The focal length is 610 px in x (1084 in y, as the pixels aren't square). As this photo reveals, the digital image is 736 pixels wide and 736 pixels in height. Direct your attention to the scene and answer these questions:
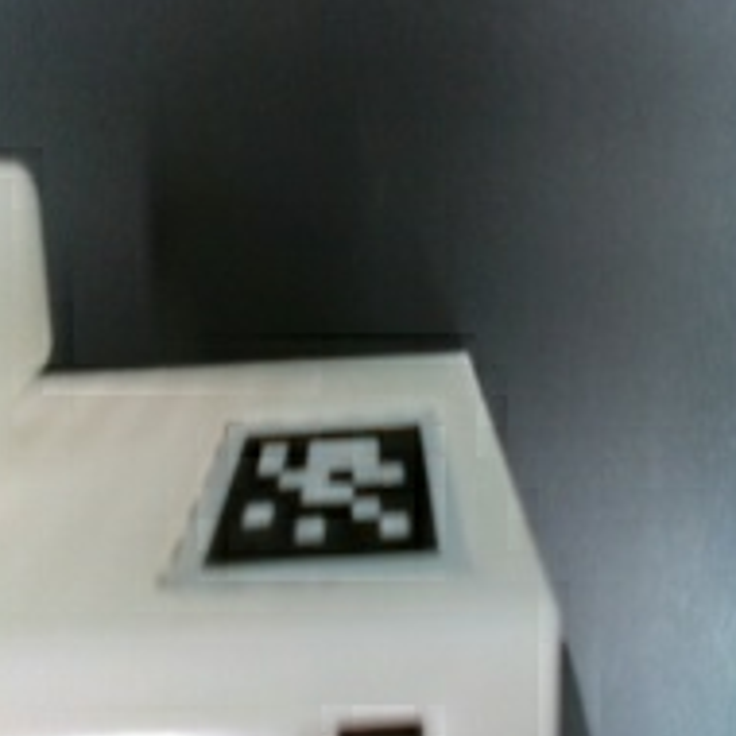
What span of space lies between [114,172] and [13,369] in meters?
0.023

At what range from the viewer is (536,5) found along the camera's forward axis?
0.260 ft

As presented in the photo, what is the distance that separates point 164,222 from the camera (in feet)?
0.276

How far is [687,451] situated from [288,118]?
0.063 meters

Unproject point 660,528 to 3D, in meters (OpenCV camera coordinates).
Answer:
(0.043, 0.013, 0.089)

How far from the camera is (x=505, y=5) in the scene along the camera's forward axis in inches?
3.12

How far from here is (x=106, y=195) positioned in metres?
0.084

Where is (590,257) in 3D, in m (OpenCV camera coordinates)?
(0.031, -0.009, 0.084)

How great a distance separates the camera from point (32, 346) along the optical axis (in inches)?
3.51

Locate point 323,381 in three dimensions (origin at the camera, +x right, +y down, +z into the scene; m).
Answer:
(-0.006, 0.001, 0.087)

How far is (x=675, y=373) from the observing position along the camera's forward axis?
0.086 meters

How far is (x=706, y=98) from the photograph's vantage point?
0.264ft

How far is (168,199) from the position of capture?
84 millimetres

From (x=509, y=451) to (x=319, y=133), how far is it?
3.7cm

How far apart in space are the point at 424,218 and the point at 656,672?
2.09 inches

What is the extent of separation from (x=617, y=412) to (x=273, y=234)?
0.167 ft

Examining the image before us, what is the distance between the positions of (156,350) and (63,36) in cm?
2.6

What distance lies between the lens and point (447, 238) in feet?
0.275
